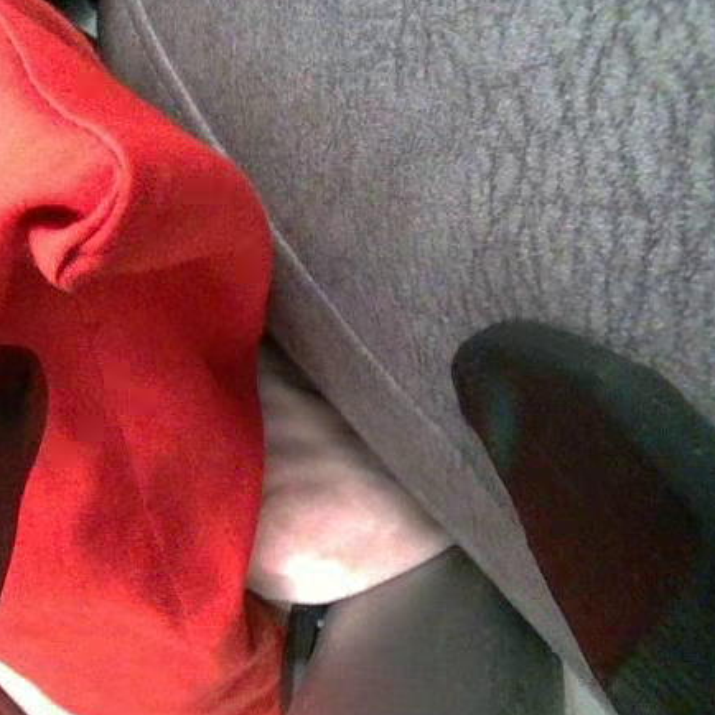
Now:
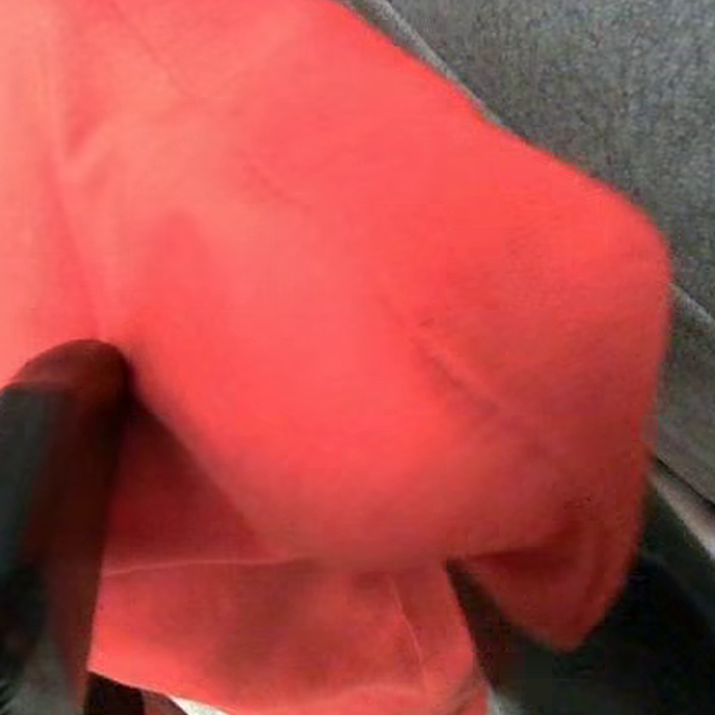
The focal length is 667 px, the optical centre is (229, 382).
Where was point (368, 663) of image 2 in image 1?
[156, 573]
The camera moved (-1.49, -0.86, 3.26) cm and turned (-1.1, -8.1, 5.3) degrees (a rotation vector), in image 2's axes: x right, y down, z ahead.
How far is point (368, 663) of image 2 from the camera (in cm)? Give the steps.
Match in image 1: (156, 573)
Lens distortion: small
With the camera's turn undone = (156, 573) rotated by (1.1, 8.1, -5.3) degrees = (268, 560)
Parallax in y = 560 - 663 = -103 px
Pixels from centre = 560 - 382 = 178 px
Depth = (focal length × move down - pixels from centre × move ahead) / parallax = (667 × (-0.86) - 178 × 3.26) / (-103) = (-573.62 - 580.28) / (-103) = -1153.9 / (-103) = 11.2 cm
